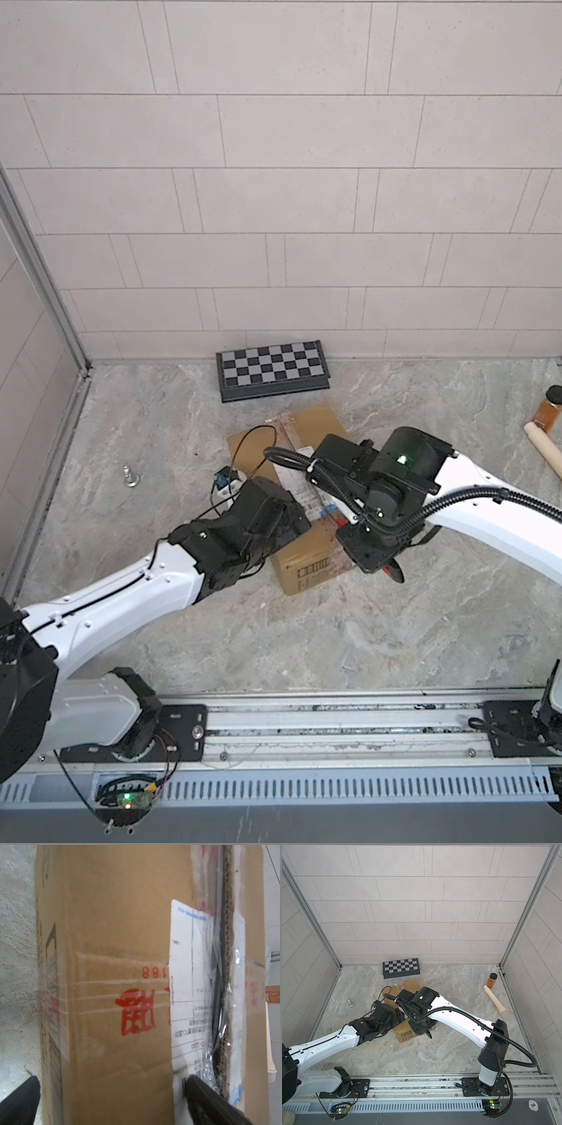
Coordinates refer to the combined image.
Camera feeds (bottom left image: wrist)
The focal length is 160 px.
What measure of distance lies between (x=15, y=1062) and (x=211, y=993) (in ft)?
0.582

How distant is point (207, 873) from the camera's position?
0.113 meters

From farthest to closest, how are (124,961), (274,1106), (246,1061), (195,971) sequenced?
(274,1106), (246,1061), (195,971), (124,961)

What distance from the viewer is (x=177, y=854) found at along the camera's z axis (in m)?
0.095

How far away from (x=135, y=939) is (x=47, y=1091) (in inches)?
3.66

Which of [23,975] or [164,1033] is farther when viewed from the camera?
[23,975]

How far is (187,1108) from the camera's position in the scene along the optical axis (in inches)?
3.59

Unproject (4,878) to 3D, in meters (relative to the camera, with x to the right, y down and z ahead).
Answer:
(-0.129, -0.096, 0.133)

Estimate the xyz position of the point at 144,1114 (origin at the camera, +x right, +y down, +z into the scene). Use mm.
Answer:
(2, 56, 71)

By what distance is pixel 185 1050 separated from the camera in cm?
9.2

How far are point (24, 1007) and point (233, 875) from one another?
199 mm

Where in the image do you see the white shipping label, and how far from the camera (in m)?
[186,990], 0.095 m

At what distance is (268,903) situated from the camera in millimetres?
561

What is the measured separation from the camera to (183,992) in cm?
9.3

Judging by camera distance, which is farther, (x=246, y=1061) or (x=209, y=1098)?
(x=246, y=1061)

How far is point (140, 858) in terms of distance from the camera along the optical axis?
7.7 cm

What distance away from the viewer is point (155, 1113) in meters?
0.075

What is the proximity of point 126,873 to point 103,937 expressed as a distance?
31 mm
